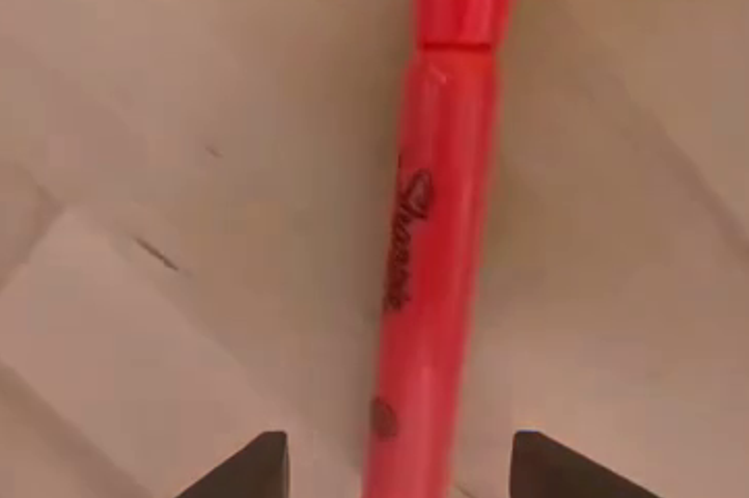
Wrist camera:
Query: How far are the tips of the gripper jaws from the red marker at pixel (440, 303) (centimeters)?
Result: about 3.1 centimeters
